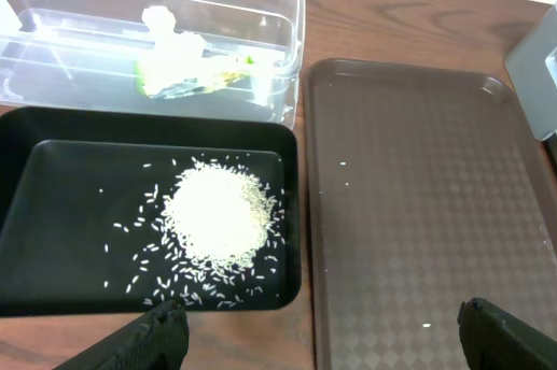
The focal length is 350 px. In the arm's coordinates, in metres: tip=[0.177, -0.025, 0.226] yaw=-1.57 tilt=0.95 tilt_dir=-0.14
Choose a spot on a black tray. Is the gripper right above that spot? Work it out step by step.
Black tray: at (64, 179)
Spot straight below the gripper: (265, 356)
Gap right in the image ≈ -0.204 m
Gap up in the image ≈ 0.149 m
Image right, in the arm's axes = (cos(yaw), sin(yaw)) = (cos(-1.57), sin(-1.57)) = (0.001, -1.000)
Image up, in the arm's axes = (-sin(yaw), cos(yaw)) = (1.000, 0.001)
Move = gap right × image right + gap up × image up = -0.204 × (0.001, -1.000) + 0.149 × (1.000, 0.001) = (0.149, 0.204) m
Goal = tip + move = (0.177, -0.025) + (0.149, 0.204) = (0.326, 0.179) m
Length of the move = √(0.149² + 0.204²) = 0.253 m
Lined up (within 0.02 m)? 0.253 ≥ 0.02, so no
